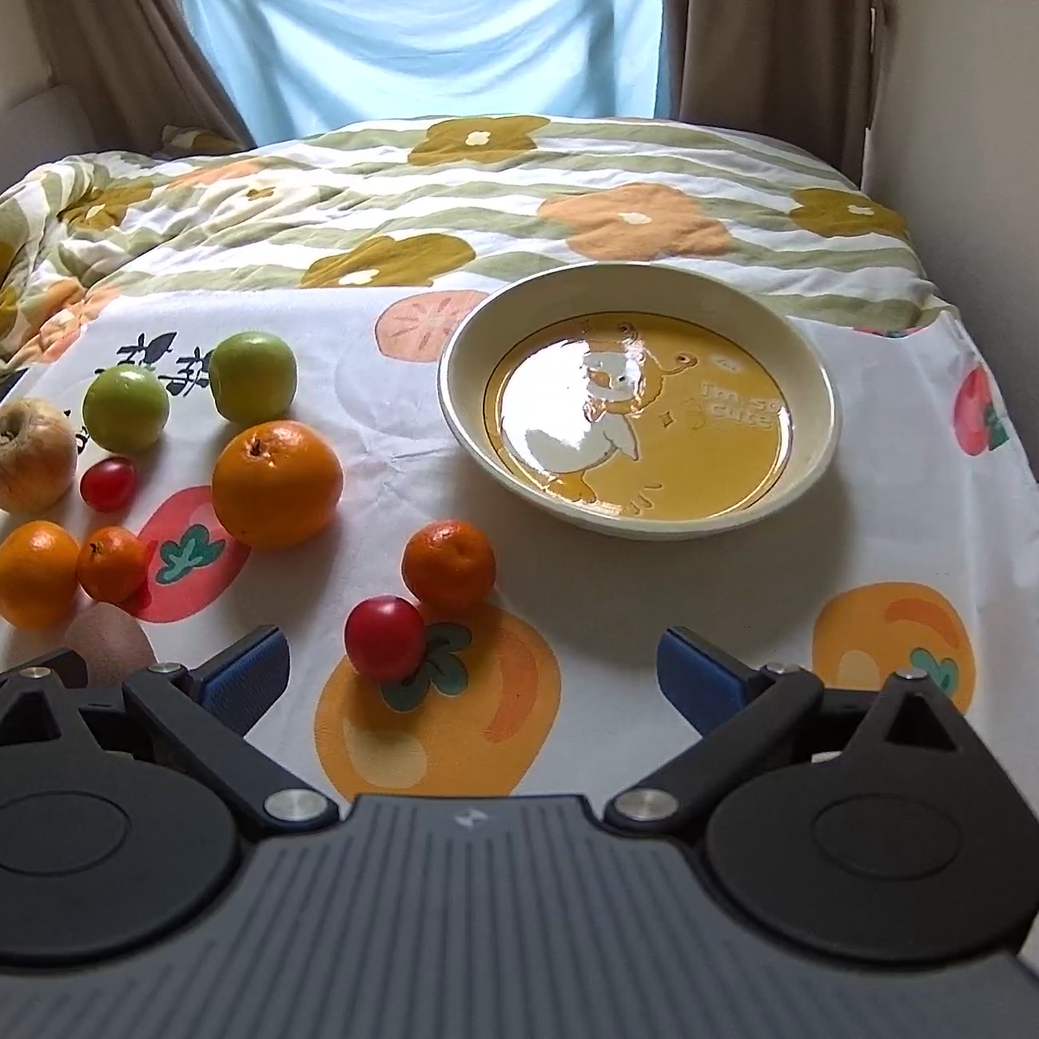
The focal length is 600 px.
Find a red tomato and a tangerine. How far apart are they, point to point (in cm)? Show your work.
Red tomato: pixel (385, 638), depth ≈ 21.3 cm
Tangerine: pixel (449, 562), depth ≈ 22.5 cm
Gap in the image plane ≈ 3.6 cm
Depth gap = 22.5 - 21.3 = 1.2 cm
Straight-line distance = √(gap in the image plane² + depth gap²) = √(3.6² + 1.2²) = 3.8 cm
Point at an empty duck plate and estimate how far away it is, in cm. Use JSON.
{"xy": [641, 400], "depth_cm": 29.7}
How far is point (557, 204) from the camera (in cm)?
83.8
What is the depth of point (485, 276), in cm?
70.1
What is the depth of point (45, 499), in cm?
29.1
